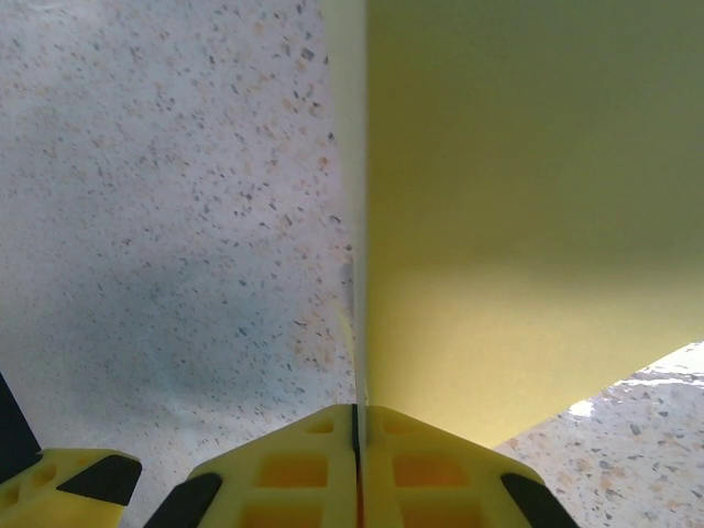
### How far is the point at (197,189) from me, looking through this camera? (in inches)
roughly 7.3 inches

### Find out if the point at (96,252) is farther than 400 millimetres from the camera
no

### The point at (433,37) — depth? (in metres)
roughly 0.092 metres

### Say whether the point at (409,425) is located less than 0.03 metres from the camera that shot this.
no

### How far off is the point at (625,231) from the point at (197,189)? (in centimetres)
roughly 15.9 centimetres

